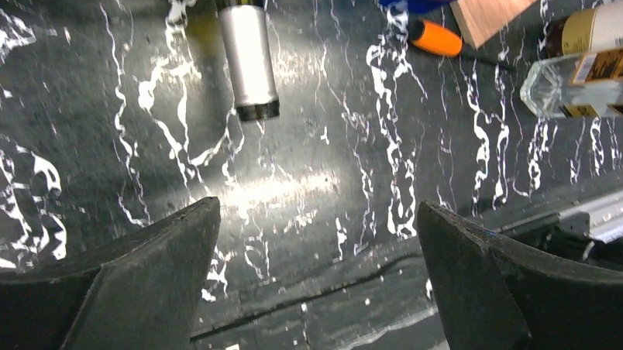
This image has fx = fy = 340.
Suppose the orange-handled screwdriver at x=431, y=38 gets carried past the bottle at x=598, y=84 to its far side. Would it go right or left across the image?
right
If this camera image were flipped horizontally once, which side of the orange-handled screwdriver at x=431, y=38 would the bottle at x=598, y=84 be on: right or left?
left
